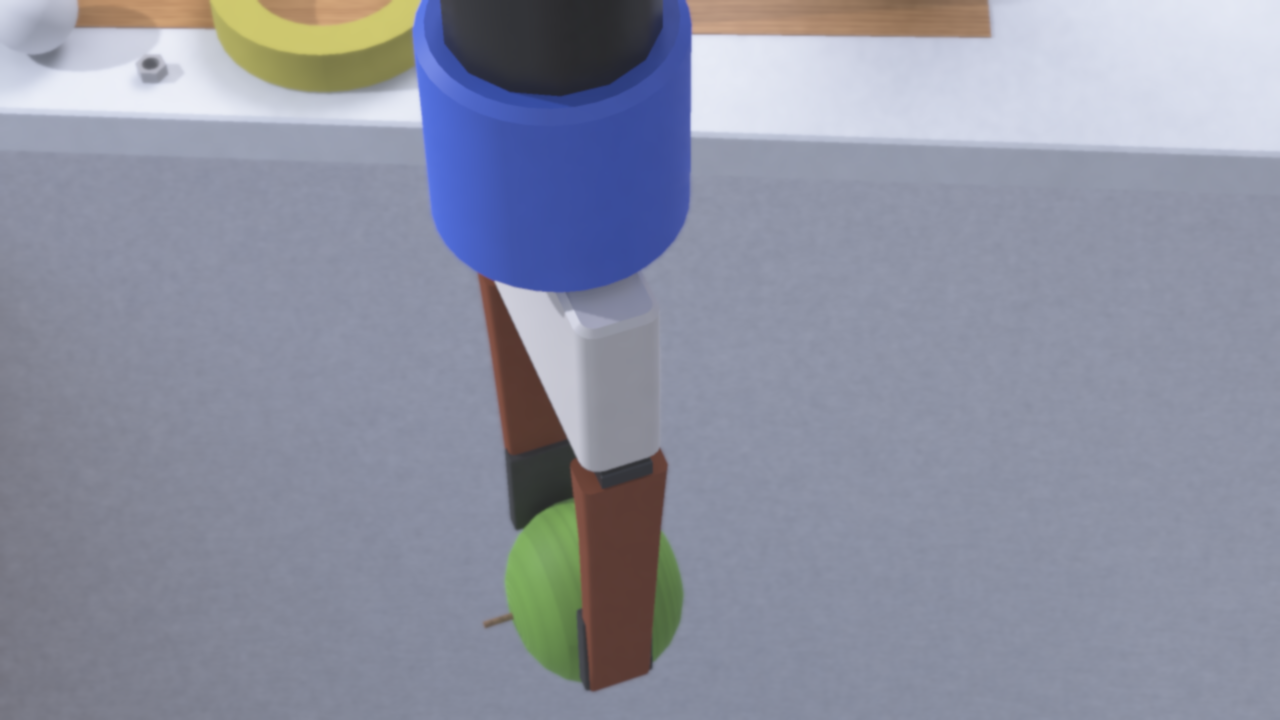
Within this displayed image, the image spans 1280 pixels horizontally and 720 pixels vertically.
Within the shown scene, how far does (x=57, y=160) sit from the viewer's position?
2.466m

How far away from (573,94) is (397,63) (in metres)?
0.559

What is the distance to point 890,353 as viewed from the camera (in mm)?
2299

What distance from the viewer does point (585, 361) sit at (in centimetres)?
68.6

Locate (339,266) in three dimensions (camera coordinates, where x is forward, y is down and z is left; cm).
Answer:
(237.4, -8.7, 28.0)

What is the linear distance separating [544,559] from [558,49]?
0.251 metres

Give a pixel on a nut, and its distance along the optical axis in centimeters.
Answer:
[151, 63], 119.4 centimeters

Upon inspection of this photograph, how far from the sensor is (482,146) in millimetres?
646

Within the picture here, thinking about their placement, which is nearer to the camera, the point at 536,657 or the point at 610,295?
the point at 610,295

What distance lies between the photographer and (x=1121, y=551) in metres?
2.157

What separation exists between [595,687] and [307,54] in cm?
44.0

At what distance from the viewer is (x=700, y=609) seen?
2.124 meters

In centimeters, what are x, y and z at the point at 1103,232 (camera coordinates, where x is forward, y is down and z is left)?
(239.0, -12.0, -43.5)

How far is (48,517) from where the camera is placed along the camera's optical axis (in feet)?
7.193

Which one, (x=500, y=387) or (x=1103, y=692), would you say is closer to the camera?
(x=500, y=387)

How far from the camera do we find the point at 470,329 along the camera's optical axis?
2.323 m

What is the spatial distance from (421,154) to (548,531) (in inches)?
15.19

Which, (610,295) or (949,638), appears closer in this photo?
(610,295)
